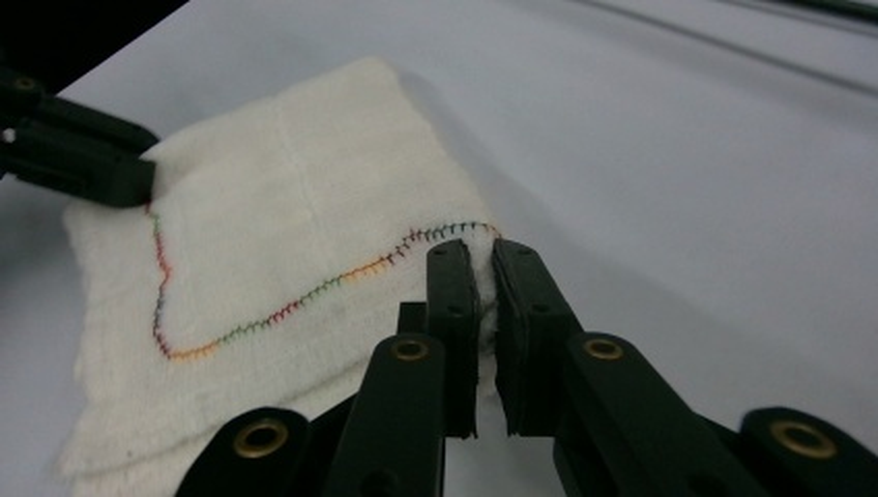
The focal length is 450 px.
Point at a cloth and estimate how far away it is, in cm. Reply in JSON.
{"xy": [251, 278], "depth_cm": 14.0}
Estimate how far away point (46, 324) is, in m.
0.176
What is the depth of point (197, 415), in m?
0.115
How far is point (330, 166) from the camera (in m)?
0.161
